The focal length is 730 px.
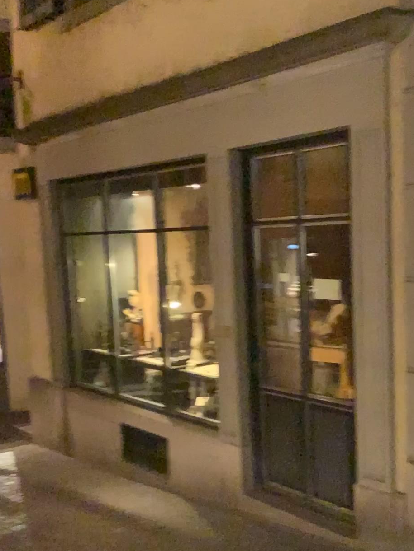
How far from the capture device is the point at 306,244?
442cm

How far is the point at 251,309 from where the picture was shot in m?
4.83

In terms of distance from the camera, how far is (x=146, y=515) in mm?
4945

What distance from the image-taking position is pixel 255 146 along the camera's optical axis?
15.1 ft

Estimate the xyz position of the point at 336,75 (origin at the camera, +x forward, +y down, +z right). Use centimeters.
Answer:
(398, -109, 71)

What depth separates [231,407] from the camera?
16.2 feet

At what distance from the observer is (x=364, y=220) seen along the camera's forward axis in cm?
389

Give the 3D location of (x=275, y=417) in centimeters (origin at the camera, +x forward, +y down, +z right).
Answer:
(474, 94, 45)

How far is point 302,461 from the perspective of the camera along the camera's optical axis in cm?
455

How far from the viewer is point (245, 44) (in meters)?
4.61

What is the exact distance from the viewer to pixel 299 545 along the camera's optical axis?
4167mm
